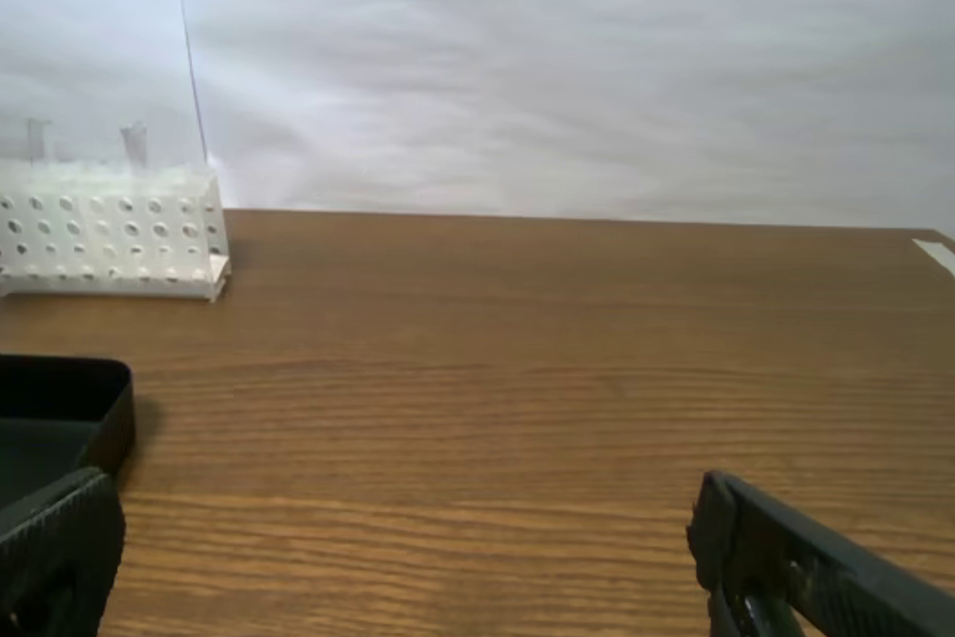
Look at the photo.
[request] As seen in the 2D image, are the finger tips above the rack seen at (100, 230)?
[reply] No.
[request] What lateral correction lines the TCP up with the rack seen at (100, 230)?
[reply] Left: 25.0 cm.
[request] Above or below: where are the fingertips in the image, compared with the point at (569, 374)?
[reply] Below.
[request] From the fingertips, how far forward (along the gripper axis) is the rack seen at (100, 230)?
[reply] 32.2 cm.
